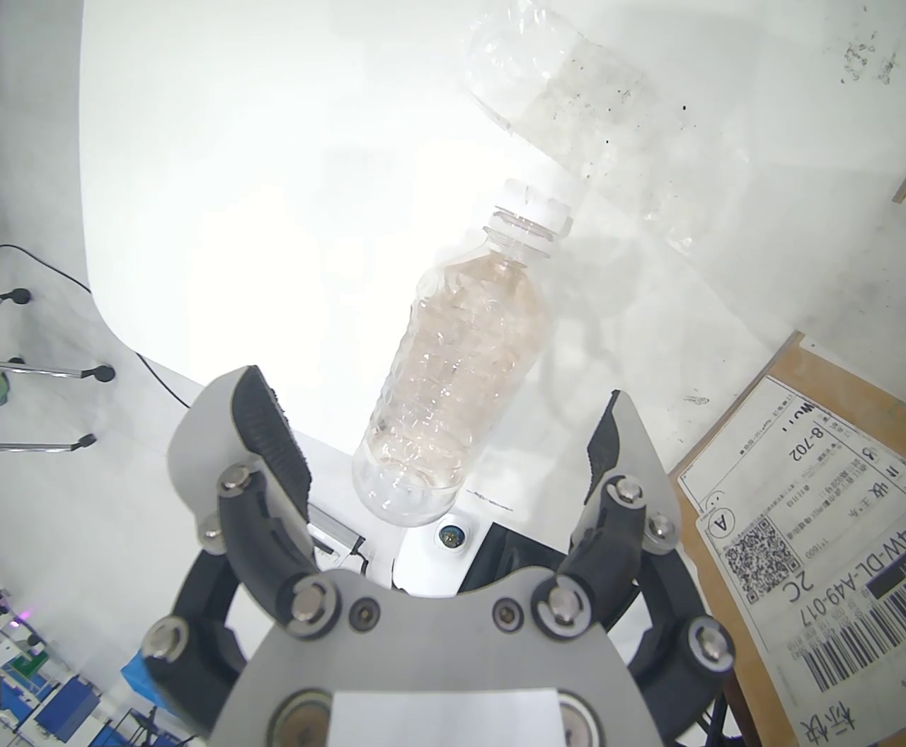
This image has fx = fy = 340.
Could you tell me the width of the bottle (inches)?
2.4 inches

Report the longest visible dimension of the bottle. (Unit: inches)
6.9 inches

distance camera the bottle
(Unit: inches)
6.0 inches

In this picture, how far from the camera is the printed label (inches)?
4.8 inches

